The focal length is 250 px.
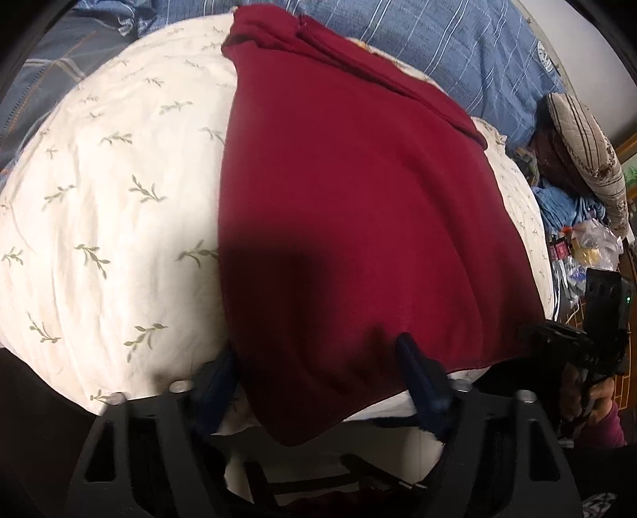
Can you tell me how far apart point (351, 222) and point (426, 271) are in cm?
5.6

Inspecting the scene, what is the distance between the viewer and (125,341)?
8.1 cm

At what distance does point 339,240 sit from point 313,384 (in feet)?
0.219

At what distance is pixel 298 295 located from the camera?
0.346ft

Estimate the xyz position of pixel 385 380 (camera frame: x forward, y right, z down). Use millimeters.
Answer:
(109, 31, 53)

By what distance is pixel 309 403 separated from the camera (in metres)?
0.097

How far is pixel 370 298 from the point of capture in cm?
11.4

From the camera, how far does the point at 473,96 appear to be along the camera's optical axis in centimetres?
38.2

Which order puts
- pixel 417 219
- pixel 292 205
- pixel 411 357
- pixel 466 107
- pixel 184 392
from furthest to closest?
pixel 466 107 → pixel 417 219 → pixel 292 205 → pixel 411 357 → pixel 184 392

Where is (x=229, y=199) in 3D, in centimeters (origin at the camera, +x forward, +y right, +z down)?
(10.6, -4.3, -3.4)

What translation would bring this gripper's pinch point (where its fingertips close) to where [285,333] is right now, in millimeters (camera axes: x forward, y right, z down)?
(-30, -15, -9)

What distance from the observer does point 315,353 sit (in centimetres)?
10.2

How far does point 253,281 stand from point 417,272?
9.0cm

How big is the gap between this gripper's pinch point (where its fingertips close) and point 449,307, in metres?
0.084

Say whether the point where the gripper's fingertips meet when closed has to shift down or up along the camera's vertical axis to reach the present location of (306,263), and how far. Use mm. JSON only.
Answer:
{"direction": "up", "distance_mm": 38}

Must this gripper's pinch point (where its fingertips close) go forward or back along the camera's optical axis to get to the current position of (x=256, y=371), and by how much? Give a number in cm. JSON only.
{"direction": "back", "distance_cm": 3.4}

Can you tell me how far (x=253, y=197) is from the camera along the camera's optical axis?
4.26 inches

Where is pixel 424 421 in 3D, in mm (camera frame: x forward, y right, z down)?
(67, 35, 51)

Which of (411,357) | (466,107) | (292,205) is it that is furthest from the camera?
(466,107)

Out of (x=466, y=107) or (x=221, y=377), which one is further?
(x=466, y=107)

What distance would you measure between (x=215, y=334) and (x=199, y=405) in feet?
0.135

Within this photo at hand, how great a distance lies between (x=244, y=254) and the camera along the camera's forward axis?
10.2 centimetres

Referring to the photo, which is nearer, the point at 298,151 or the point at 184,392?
the point at 184,392

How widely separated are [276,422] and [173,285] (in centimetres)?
7.7

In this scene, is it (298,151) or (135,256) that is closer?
(135,256)

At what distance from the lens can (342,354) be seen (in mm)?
105
